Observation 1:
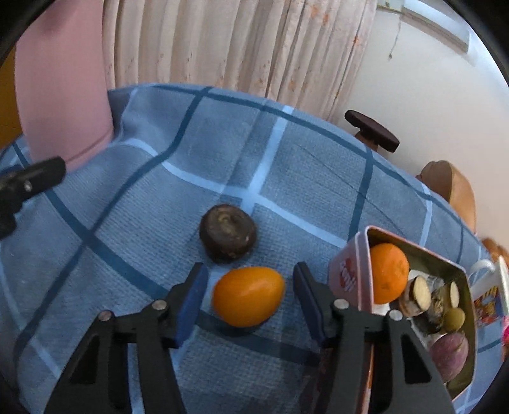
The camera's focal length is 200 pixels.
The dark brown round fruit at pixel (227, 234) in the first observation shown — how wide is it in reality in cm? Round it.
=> 4 cm
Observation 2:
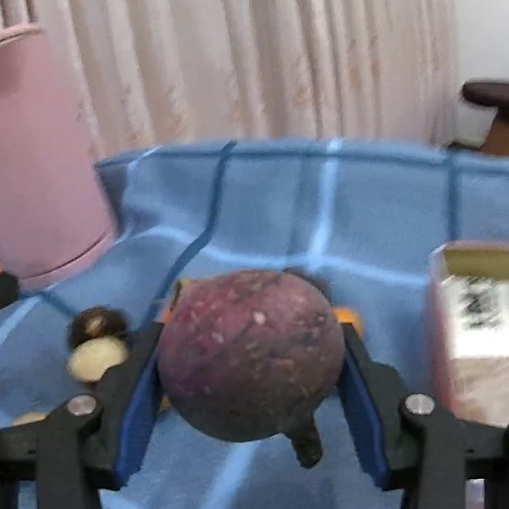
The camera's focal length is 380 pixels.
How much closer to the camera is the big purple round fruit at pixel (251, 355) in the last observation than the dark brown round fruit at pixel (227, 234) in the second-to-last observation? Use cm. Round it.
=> 4 cm
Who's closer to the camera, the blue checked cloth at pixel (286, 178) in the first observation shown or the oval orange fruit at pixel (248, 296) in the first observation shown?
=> the oval orange fruit
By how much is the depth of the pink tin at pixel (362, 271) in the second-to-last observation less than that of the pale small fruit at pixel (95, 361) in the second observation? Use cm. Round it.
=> 9 cm
